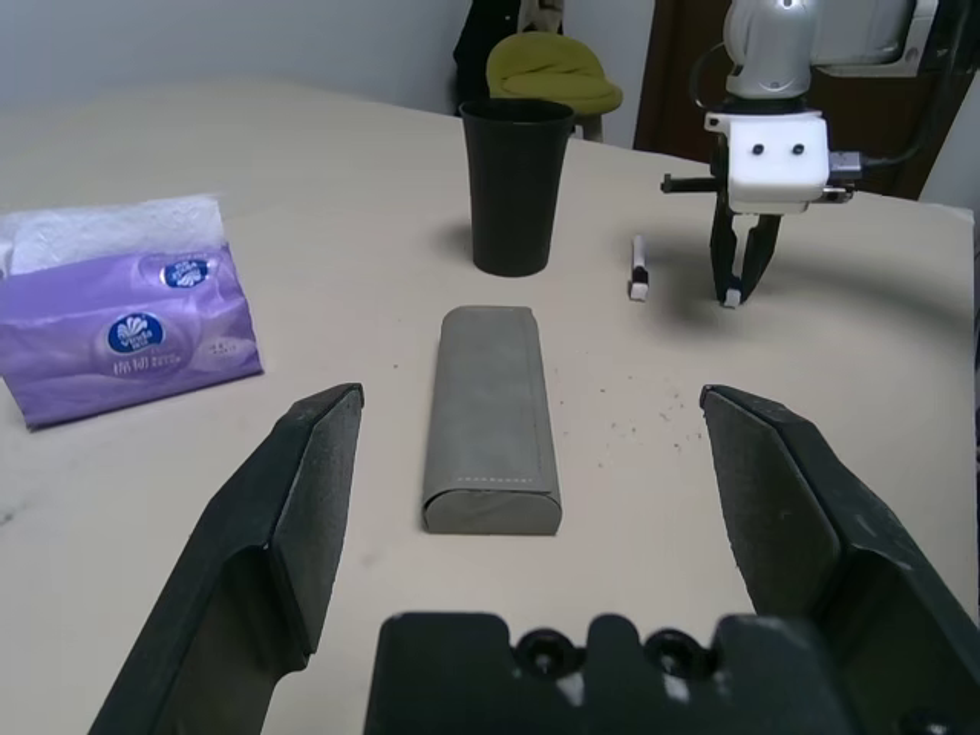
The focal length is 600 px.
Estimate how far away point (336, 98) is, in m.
1.003
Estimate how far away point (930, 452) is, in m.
0.309
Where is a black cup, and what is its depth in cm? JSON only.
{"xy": [515, 137], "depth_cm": 39.1}
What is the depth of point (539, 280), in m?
0.463
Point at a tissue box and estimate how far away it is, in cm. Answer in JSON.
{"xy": [111, 333], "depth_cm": 29.7}
